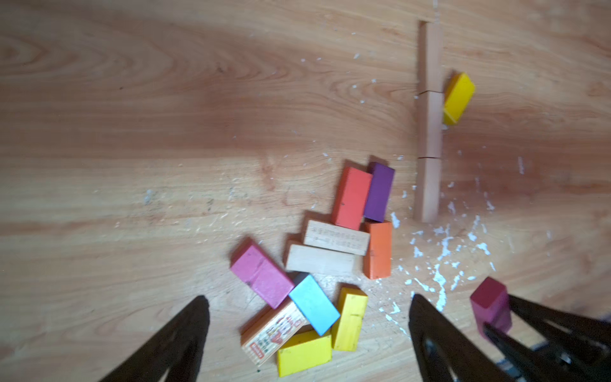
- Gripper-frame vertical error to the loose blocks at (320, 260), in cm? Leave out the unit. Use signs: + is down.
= 8.0
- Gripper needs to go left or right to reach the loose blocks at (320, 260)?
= right
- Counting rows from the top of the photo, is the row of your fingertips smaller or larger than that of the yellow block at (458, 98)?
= larger
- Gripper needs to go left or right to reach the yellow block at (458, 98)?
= right
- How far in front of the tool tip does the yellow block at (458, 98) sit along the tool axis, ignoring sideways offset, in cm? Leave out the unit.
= 23.4
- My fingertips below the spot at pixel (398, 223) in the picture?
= yes
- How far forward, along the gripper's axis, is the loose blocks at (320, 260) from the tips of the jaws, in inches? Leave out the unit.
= 4.1
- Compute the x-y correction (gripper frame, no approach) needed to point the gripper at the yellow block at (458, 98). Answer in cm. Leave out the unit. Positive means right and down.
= [19.5, -5.6]
